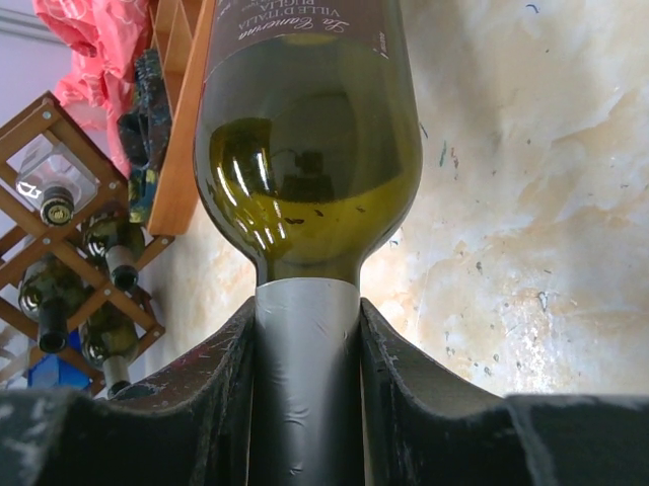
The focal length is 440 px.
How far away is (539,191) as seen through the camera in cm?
16.0

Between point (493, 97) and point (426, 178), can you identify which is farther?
point (426, 178)

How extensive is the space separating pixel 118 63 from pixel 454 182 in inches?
22.66

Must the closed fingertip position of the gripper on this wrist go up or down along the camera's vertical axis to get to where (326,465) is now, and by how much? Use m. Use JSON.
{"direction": "down", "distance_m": 0.032}

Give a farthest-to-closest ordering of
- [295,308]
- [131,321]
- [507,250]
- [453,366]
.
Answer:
[131,321]
[453,366]
[507,250]
[295,308]

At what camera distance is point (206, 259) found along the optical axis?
19.52 inches

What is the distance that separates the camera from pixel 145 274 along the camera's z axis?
0.807 metres

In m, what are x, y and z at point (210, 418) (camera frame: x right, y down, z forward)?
(-0.018, 0.028, 0.068)

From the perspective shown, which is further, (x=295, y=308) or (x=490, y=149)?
(x=490, y=149)

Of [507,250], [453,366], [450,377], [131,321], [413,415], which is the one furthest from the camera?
[131,321]

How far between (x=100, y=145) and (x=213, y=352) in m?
0.875

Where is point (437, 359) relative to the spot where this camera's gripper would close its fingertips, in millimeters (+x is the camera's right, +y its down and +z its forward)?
(57, 32, 52)

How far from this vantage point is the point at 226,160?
117mm

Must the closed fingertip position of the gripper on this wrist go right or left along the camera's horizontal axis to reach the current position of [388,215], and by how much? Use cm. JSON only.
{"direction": "right", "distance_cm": 2.2}

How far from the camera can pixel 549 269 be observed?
157 millimetres

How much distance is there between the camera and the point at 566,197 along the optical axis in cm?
15.2

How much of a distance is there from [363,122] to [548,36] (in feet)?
0.304

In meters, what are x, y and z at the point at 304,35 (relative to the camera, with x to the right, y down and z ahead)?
(-0.005, -0.056, 0.118)

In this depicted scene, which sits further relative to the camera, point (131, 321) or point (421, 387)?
point (131, 321)

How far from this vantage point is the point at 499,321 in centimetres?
17.4

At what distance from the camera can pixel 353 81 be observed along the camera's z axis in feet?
0.383

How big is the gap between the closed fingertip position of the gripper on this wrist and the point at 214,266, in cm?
34.3

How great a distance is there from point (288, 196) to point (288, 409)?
0.053 m

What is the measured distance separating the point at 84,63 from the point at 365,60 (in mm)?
703

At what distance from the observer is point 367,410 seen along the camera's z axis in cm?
11.0

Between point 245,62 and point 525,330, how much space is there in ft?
0.443

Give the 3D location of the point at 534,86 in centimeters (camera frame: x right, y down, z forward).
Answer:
(7.8, -5.8, 16.2)
